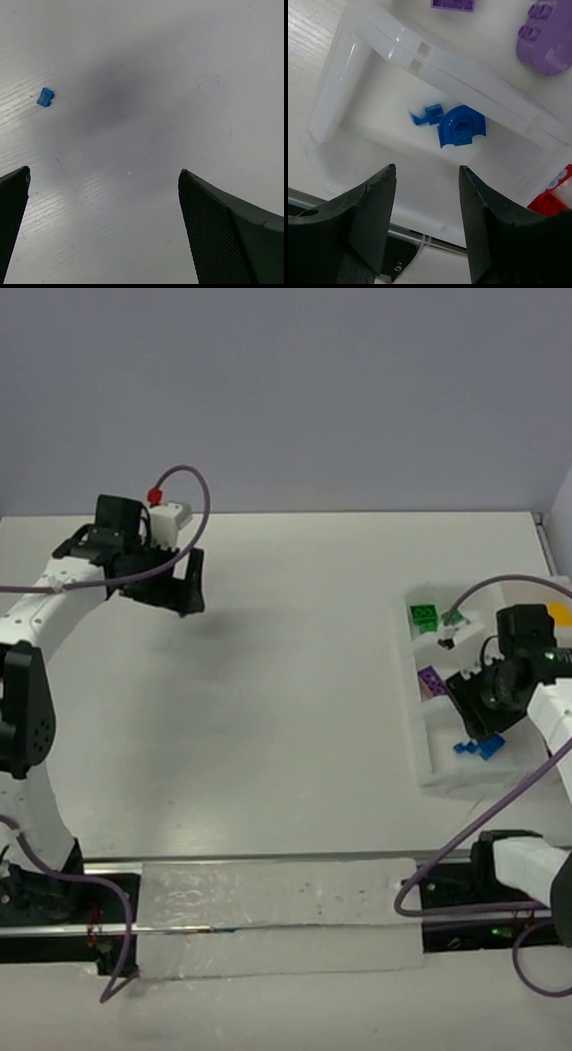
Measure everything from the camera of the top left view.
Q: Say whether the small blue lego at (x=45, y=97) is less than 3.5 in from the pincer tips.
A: No
